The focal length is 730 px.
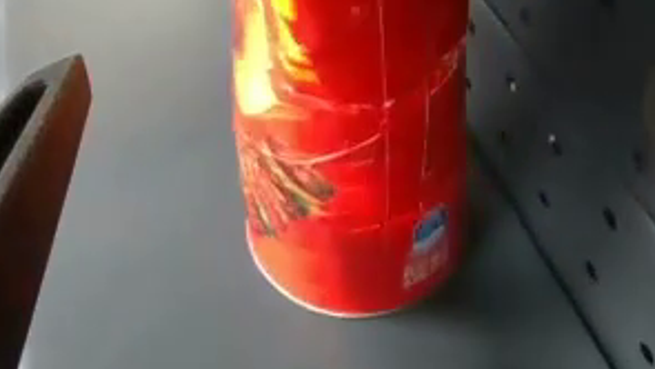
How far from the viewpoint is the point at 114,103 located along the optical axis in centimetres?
27.7

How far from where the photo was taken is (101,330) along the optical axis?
0.23m

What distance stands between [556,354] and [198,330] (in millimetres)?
104

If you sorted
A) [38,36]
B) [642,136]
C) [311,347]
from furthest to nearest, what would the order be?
[38,36], [311,347], [642,136]

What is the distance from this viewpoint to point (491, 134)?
233mm

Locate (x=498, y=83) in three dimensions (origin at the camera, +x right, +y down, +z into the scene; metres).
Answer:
(0.051, -0.031, 0.217)

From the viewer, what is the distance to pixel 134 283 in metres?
0.23

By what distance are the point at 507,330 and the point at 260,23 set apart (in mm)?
126

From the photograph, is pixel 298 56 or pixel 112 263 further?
pixel 112 263

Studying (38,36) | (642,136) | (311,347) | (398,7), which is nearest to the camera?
(398,7)

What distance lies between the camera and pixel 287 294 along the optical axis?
220mm

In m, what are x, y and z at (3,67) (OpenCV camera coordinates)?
(-0.132, -0.048, 0.291)

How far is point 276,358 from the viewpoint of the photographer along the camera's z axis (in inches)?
8.55

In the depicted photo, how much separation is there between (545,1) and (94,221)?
6.35 inches

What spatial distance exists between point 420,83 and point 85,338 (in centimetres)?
13.9

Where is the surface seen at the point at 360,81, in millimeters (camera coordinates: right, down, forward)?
(6, -20, 139)

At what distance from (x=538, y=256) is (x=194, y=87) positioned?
14.1 centimetres

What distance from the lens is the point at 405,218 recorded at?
0.583ft

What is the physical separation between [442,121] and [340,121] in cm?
2.5

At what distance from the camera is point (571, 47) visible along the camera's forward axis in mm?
174

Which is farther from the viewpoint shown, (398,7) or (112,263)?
(112,263)

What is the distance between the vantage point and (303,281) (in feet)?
0.67

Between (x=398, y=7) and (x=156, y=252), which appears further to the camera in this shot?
(x=156, y=252)
